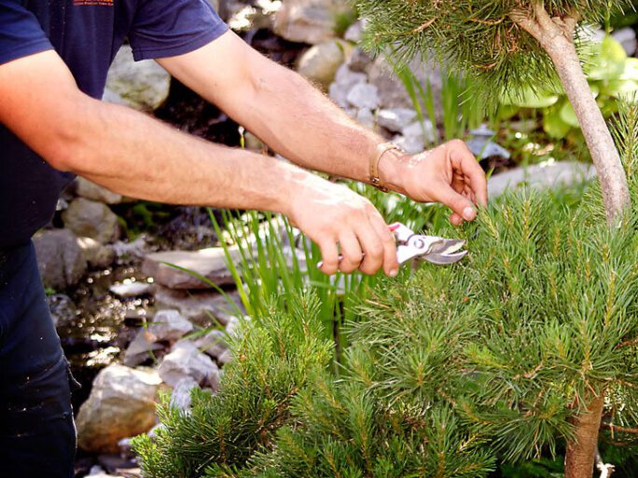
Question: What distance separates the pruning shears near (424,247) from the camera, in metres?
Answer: It's roughly 1.411 metres from the lens.

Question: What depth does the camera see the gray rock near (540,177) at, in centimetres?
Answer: Estimated at 269.6 centimetres.

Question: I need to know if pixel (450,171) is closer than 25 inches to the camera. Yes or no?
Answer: no

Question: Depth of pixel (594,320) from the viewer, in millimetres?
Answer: It's about 1281 millimetres away.

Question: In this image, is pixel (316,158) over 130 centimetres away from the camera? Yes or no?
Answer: yes

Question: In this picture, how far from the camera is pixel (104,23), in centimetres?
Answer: 168.0 centimetres.

